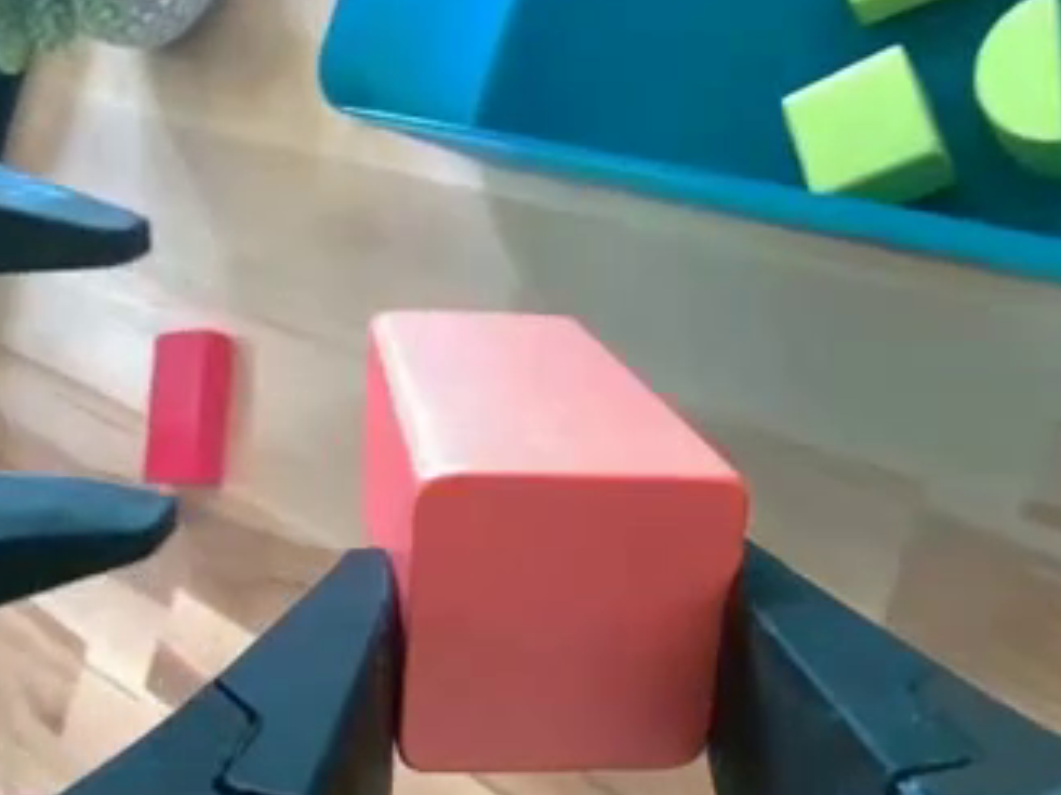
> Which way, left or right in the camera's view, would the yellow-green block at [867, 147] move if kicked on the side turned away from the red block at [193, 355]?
left
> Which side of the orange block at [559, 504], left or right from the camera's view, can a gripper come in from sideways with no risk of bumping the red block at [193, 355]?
right
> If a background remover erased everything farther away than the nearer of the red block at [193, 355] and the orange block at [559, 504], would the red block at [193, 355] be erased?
yes
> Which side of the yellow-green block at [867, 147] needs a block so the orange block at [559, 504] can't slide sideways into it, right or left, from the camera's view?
left
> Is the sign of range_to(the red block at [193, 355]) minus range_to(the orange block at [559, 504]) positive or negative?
positive
